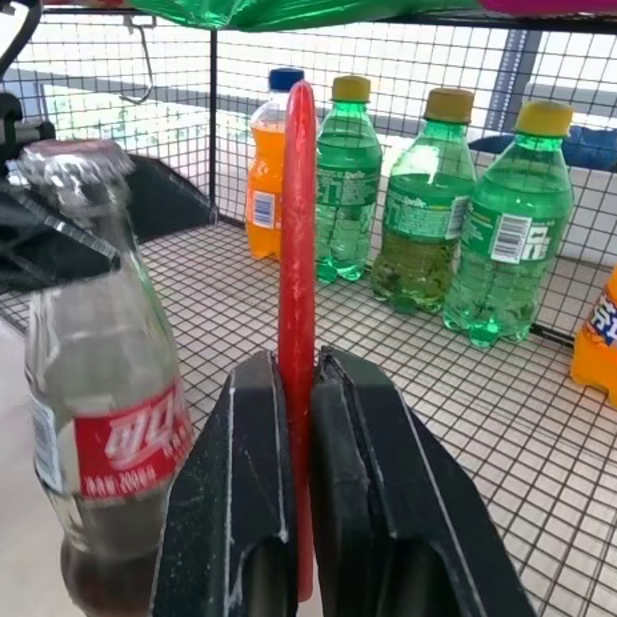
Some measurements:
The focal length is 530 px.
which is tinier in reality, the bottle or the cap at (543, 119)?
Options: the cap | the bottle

the cap

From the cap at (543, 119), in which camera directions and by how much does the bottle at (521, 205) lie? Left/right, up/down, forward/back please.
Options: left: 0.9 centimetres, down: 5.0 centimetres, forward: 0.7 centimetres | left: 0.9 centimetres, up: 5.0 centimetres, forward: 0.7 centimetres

left: 0.9 centimetres, down: 5.0 centimetres, forward: 0.7 centimetres

